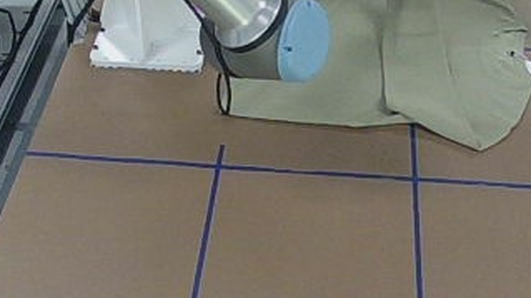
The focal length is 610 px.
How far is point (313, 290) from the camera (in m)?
1.093
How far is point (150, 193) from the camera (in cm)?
121.4
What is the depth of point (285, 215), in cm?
118.5
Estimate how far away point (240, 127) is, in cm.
131.3
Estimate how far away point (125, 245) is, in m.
1.148
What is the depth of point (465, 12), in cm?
152.1
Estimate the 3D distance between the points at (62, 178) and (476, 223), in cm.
82.2
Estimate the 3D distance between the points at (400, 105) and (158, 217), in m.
0.558
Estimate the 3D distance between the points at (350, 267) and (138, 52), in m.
0.705
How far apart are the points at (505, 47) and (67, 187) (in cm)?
103.0
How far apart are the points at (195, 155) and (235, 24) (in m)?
0.471
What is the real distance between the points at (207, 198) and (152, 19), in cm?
46.1
